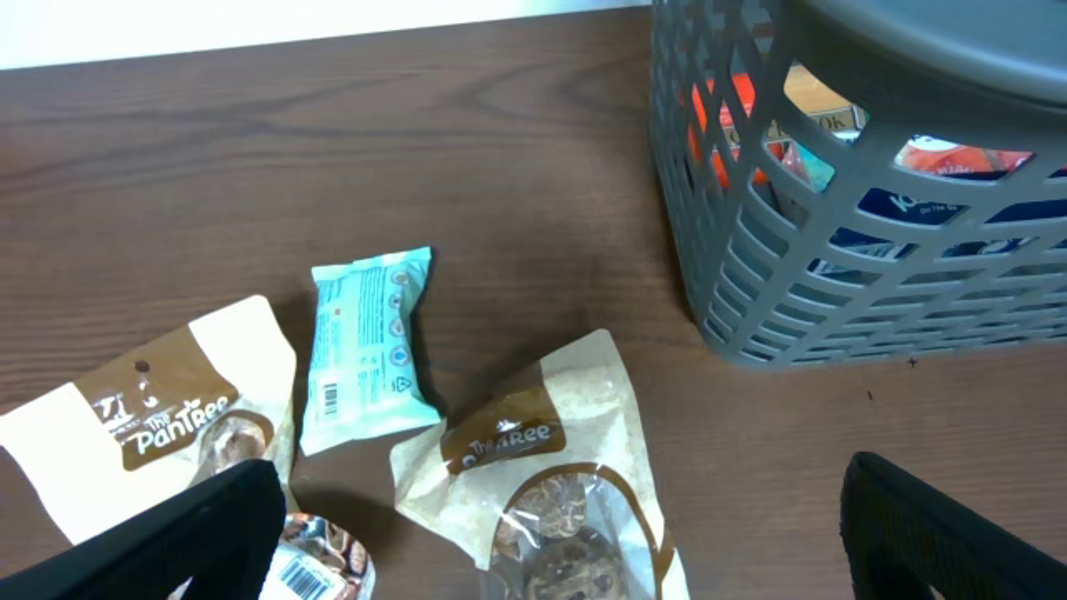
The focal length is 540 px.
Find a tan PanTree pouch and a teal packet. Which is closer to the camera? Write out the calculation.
Tan PanTree pouch: pixel (524, 482), depth ≈ 28.2 cm
Teal packet: pixel (364, 397), depth ≈ 32.4 cm
Compare the depths: 28.2 < 32.4
Closer to the camera: tan PanTree pouch
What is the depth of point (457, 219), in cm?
41.6
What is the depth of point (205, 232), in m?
0.42
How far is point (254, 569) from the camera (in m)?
0.09
